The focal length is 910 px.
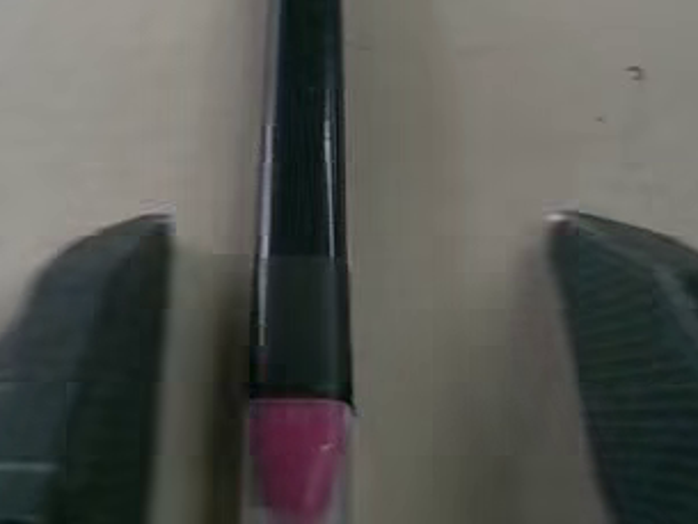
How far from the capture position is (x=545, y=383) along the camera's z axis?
97 millimetres

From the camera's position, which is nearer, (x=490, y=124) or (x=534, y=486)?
(x=534, y=486)

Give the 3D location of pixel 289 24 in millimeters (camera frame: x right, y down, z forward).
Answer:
(-7, -29, 110)

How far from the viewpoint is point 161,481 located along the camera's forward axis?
9.3 cm

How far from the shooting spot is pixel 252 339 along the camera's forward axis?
0.318 feet

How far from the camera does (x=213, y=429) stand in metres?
0.095

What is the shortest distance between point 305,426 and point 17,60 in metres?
0.061

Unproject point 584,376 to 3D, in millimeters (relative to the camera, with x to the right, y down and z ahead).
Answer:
(24, 11, 94)

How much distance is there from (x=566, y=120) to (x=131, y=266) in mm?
56

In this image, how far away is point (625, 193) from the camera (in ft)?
0.352

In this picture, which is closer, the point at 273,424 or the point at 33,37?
the point at 273,424

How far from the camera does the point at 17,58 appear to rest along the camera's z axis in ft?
0.370

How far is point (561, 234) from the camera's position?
0.324 feet

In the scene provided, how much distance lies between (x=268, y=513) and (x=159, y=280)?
0.027m

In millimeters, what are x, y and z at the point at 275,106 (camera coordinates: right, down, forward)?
(-9, -19, 108)

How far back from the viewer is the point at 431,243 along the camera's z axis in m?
0.104

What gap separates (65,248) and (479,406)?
47 millimetres

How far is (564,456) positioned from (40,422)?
0.052 metres

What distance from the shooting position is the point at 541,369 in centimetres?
9.8

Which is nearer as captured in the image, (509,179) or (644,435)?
(644,435)
